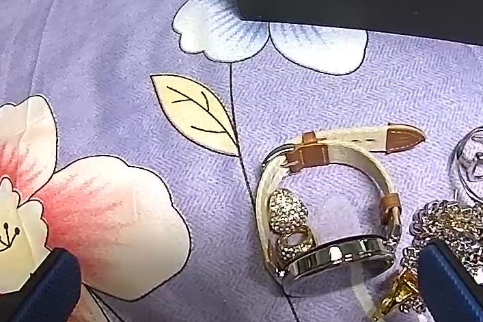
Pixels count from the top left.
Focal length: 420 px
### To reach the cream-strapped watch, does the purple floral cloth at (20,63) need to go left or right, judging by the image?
Right.

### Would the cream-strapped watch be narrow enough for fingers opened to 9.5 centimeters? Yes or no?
Yes.

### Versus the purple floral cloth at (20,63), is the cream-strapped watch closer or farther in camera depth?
Closer.

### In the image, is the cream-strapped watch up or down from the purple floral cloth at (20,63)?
Down.

